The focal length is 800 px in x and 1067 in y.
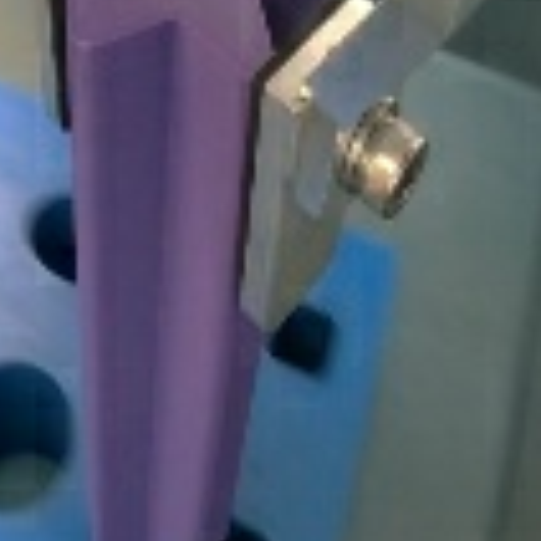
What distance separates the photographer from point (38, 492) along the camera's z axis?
28.9 cm

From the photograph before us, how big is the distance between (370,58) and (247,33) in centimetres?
1.8

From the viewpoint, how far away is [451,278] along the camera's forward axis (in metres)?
0.375

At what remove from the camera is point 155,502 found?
19.4cm

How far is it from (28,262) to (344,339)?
0.116 metres

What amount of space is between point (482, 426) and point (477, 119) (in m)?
0.136

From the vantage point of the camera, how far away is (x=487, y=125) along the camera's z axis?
425 millimetres

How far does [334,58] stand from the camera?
4.26 inches

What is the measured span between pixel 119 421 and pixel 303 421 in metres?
0.109

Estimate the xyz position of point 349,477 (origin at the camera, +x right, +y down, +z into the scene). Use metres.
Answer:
(0.025, 0.051, 0.264)

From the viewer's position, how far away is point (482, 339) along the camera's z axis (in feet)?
1.183

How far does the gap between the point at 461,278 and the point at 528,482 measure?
8.3 cm

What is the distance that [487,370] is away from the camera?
0.354m

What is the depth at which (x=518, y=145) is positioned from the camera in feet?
1.379

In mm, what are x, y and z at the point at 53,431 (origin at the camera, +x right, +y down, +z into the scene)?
(-79, 44, 281)

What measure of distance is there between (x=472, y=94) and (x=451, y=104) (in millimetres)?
13

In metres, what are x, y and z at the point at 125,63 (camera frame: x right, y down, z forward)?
(-0.022, -0.023, 0.118)

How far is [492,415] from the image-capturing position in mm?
343
